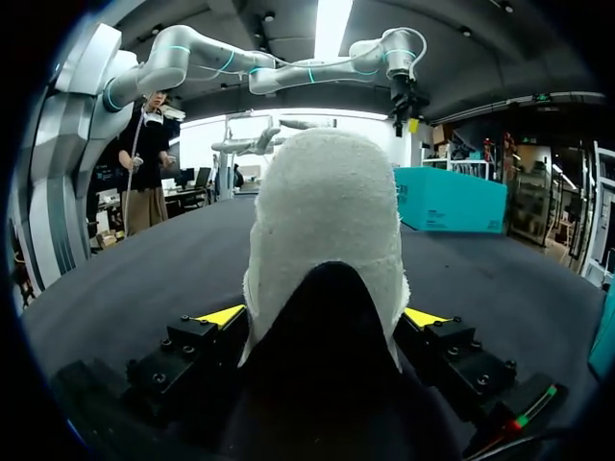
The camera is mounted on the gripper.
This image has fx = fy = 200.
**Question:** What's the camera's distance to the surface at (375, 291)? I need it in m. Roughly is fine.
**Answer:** Maybe 0.07 meters.

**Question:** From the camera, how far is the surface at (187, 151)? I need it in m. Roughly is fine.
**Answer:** Around 4.13 meters.

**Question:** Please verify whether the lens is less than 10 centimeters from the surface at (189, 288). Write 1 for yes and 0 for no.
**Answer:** 0

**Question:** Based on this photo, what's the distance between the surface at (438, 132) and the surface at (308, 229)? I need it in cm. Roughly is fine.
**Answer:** The distance is about 536 centimeters.

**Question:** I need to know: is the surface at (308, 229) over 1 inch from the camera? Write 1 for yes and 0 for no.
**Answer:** 1

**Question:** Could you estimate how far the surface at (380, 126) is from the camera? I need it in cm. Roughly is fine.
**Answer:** The depth is 433 centimeters.

